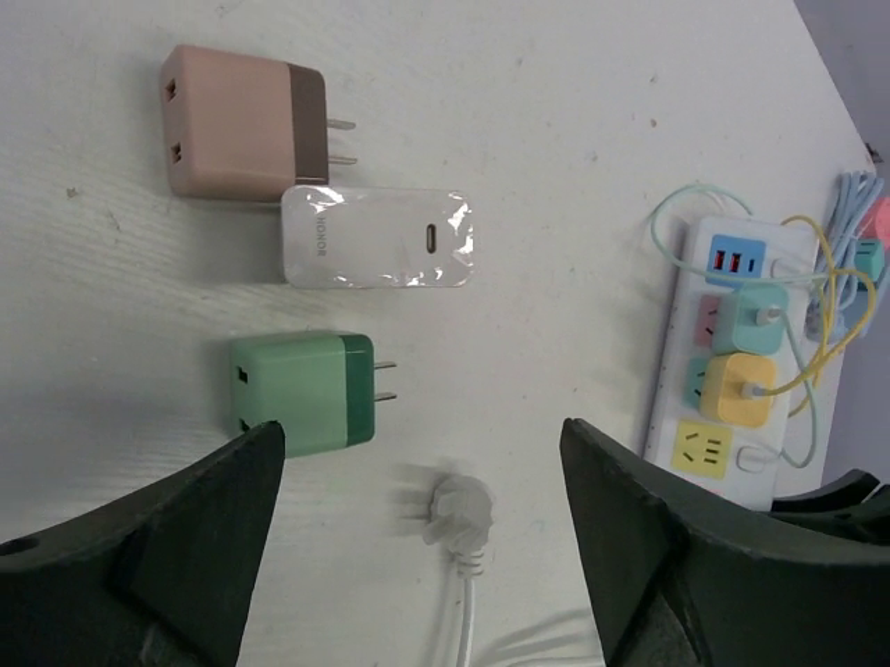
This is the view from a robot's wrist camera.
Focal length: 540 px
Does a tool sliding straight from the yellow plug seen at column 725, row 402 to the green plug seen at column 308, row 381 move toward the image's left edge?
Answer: Yes.
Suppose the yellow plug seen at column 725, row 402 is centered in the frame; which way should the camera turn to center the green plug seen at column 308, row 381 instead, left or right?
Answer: Left.
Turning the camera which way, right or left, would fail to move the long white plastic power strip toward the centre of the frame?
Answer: Left.
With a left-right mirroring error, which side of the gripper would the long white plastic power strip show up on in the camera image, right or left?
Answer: Left.
